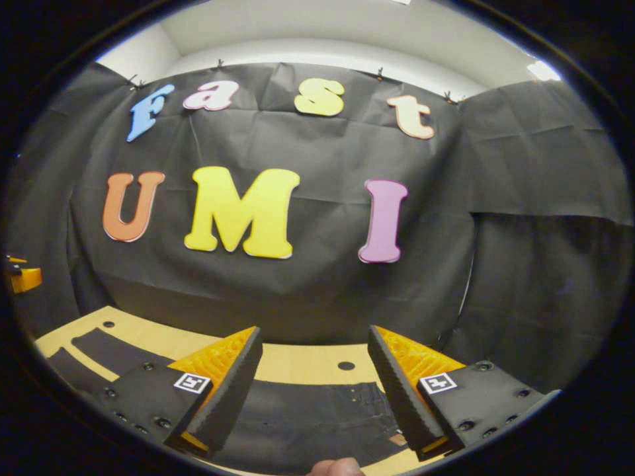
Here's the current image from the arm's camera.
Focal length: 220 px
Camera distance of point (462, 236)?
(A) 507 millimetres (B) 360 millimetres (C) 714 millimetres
C

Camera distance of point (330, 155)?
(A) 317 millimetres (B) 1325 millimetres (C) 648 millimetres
C

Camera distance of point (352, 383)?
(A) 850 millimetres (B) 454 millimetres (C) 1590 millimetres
B

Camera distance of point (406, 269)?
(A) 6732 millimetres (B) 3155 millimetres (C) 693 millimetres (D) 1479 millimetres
C

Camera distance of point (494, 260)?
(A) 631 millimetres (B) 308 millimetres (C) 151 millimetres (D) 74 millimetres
A

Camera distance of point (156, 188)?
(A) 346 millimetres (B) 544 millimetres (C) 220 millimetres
B

